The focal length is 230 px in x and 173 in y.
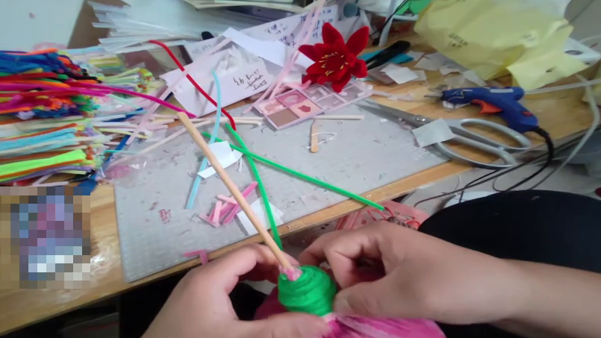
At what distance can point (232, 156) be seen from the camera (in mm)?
341

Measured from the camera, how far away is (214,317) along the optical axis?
0.393 feet

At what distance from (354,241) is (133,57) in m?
0.681

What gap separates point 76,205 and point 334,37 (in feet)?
1.681

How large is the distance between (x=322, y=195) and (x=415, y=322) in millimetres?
180

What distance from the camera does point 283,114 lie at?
39.5 cm

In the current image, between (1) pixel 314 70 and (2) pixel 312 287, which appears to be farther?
(1) pixel 314 70

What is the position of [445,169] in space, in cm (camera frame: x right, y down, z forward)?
(18.4, 0.2, 31.9)

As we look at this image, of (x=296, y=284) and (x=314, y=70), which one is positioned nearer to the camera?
(x=296, y=284)

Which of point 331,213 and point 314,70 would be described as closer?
point 331,213

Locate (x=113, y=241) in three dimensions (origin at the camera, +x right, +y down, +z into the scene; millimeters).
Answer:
(-235, 121, 268)

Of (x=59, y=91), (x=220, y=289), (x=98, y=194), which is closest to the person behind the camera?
(x=220, y=289)

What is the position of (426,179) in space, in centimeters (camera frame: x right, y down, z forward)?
(15.7, 1.8, 31.0)

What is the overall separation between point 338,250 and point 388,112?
12.69 inches

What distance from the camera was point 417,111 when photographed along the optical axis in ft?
1.290

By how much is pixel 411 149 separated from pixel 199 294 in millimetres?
326

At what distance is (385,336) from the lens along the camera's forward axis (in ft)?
0.403

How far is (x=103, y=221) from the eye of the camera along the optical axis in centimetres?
28.7

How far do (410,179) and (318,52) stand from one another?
0.316 meters

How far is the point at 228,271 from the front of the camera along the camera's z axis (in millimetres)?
139

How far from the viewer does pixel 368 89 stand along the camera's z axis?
432mm

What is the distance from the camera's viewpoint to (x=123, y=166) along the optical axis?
0.344 m

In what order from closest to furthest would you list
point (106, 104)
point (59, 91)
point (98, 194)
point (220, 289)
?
point (220, 289) → point (59, 91) → point (98, 194) → point (106, 104)
